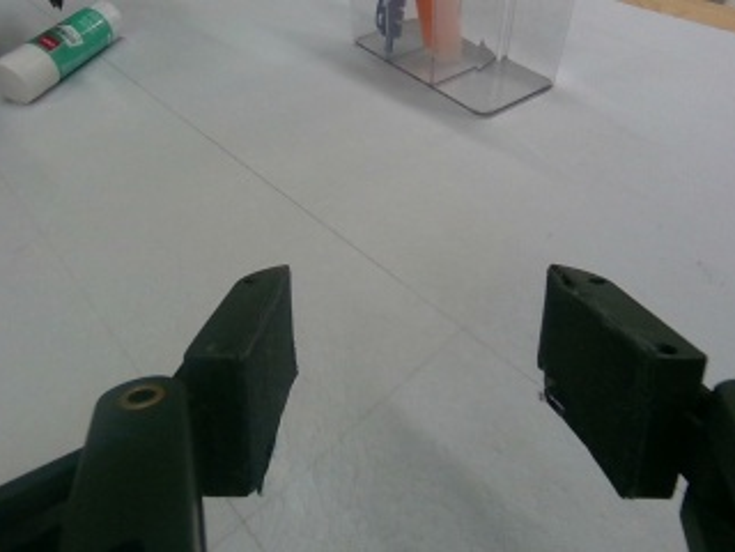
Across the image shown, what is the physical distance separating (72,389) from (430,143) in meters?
0.187

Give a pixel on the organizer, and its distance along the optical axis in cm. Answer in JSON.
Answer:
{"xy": [485, 74], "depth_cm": 24.8}

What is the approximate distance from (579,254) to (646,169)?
6.8cm

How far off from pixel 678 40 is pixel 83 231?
14.09 inches

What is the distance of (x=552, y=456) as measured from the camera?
0.145 m

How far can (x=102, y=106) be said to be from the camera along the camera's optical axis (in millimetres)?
296

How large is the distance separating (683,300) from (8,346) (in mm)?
247

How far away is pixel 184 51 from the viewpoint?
13.33 inches

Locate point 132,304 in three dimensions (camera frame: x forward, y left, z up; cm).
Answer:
(19.2, 9.0, -1.1)

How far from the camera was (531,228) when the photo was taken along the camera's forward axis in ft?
0.678

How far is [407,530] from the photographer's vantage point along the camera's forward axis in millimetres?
134

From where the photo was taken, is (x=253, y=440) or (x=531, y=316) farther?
(x=531, y=316)

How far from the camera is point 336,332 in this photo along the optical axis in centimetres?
17.8

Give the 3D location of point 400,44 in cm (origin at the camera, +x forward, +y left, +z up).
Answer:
(28.9, -1.9, 13.4)

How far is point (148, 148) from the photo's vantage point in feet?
0.861

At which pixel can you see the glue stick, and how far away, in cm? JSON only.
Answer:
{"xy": [53, 47], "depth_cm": 30.4}

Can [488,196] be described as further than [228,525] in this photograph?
Yes

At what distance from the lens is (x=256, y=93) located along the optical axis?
0.968ft

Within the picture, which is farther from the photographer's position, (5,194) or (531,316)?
(5,194)
